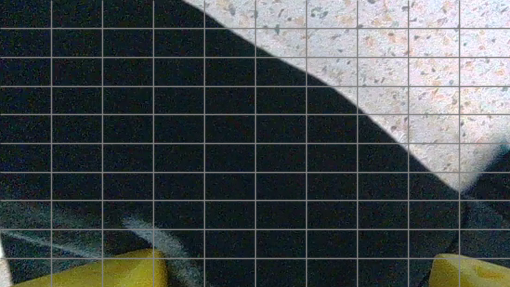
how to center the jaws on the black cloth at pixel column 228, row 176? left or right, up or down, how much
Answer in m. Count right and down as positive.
-0.024, -0.003
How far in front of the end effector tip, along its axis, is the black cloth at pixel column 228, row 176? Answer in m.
0.040
